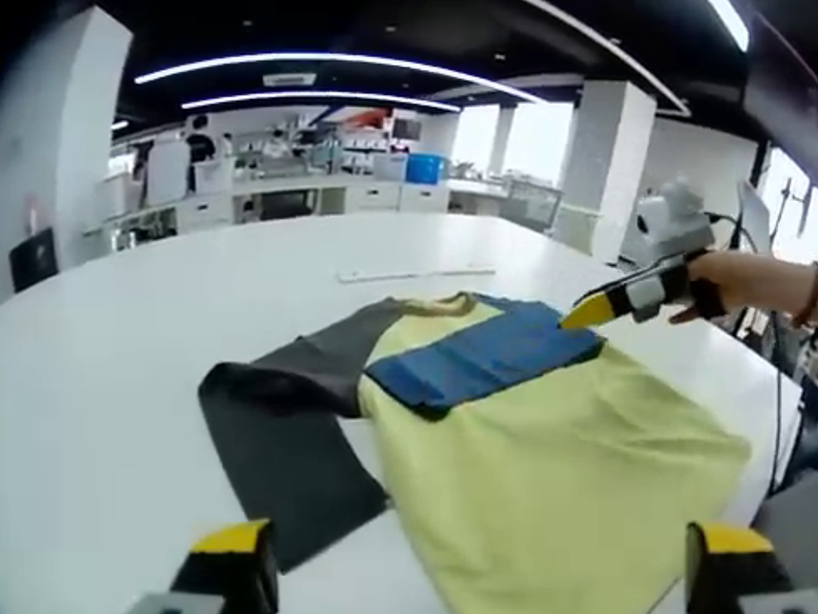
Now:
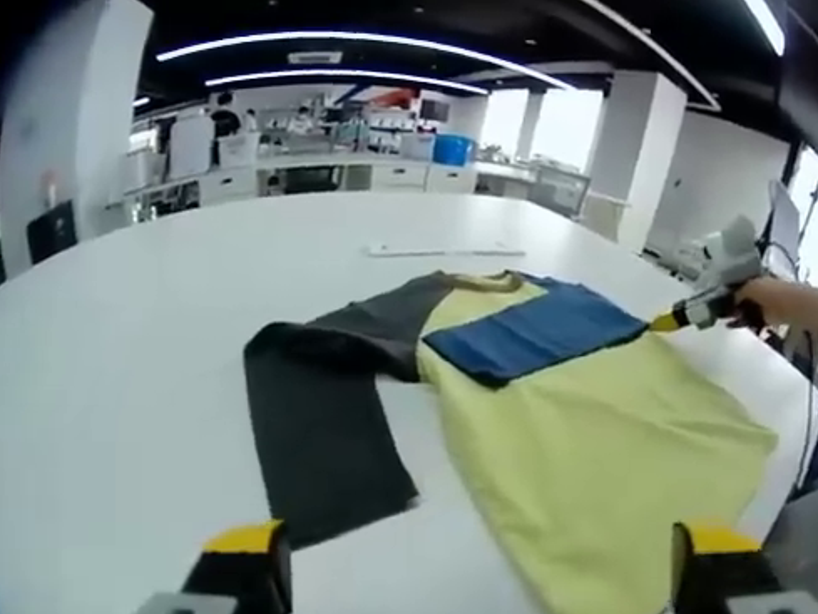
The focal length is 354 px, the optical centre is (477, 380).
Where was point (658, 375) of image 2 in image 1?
[619, 393]
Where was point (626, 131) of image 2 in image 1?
[597, 141]
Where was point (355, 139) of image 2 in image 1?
[329, 161]
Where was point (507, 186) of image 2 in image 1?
[479, 203]
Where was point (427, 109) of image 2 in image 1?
[399, 128]
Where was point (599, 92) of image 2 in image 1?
[570, 104]
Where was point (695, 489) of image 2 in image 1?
[656, 513]
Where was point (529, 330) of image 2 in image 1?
[476, 354]
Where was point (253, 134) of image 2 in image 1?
[228, 159]
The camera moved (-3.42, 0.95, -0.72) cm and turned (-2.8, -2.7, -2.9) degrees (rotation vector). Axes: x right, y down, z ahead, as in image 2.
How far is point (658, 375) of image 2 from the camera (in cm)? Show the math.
Same point in image 1: (619, 393)
Lens distortion: too large to triangulate
Depth ≈ 36.6 cm
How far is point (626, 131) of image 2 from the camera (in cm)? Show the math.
Same point in image 1: (597, 141)
Lens distortion: too large to triangulate
Depth ≈ 333.1 cm
